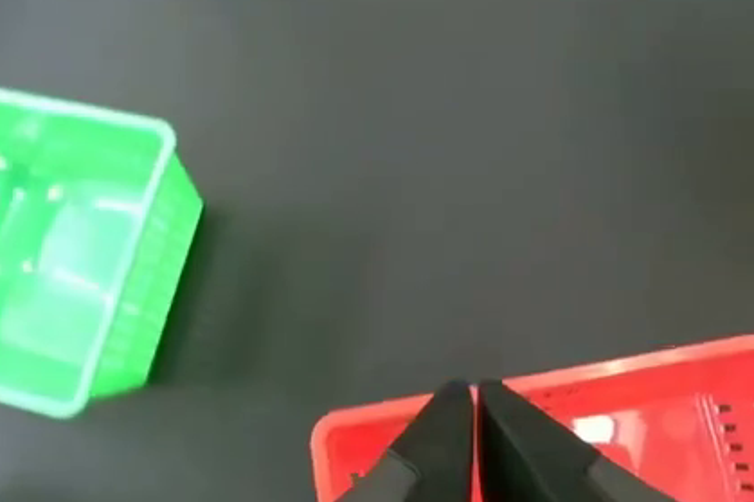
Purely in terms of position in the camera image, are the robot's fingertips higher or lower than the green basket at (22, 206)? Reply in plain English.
In the camera image, the robot's fingertips appear lower than the green basket at (22, 206).
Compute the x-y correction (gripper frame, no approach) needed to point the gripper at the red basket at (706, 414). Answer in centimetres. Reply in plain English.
It's 9.7 cm right and 5.9 cm down in the gripper's frame.
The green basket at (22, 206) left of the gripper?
yes
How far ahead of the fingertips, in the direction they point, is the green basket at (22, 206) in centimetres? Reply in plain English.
19.1 cm ahead.
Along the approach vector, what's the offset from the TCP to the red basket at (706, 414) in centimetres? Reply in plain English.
Looks like 9.5 cm.
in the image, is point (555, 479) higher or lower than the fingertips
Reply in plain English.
In the image, point (555, 479) appears lower than the fingertips.
